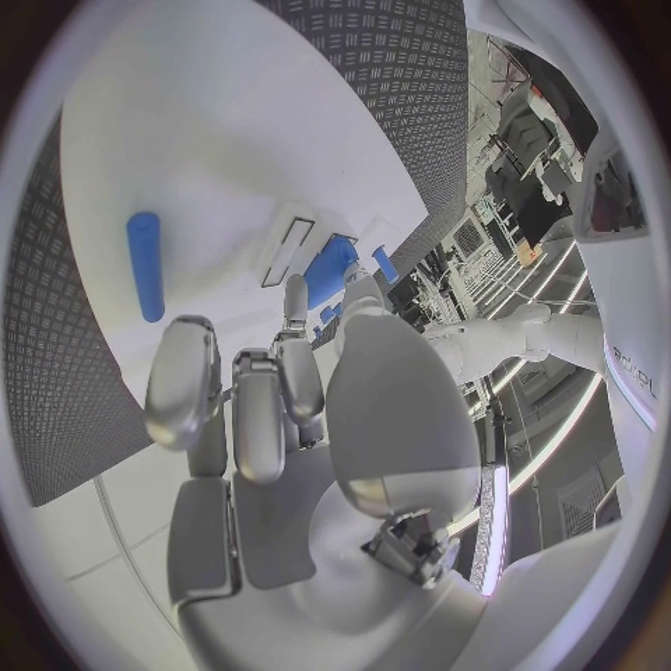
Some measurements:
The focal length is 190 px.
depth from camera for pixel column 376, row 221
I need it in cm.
18.9 centimetres

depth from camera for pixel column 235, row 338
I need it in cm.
19.9 centimetres

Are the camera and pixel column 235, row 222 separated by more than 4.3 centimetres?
yes

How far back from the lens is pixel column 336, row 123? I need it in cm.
7.7 centimetres

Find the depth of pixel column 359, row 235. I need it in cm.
19.1 centimetres

